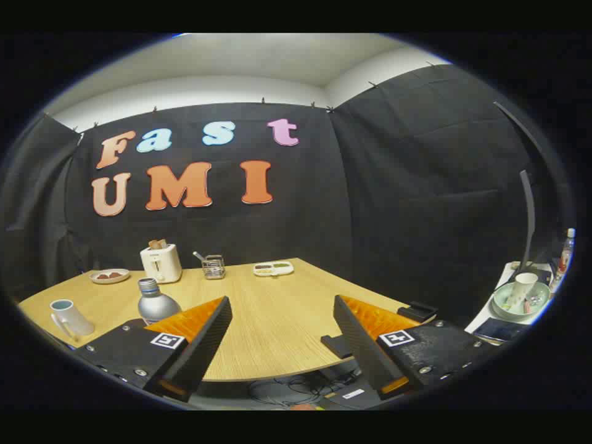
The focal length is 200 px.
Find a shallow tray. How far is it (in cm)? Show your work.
Position in the image: (274, 268)
Edge pixels: (252, 268), (293, 268)
Apparent span = 293 − 252 = 41 px
Physical span ≈ 18.4 cm
Depth = focal length × physical span / apparent span = 200 × 18.4 / 41 = 89.8 cm
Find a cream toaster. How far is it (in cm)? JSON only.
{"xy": [161, 262], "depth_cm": 66.9}
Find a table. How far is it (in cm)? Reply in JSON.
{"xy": [271, 320], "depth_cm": 41.7}
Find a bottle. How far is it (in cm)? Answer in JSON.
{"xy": [156, 302], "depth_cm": 23.4}
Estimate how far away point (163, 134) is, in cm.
93.0
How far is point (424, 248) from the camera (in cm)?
75.3
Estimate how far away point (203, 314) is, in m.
0.115
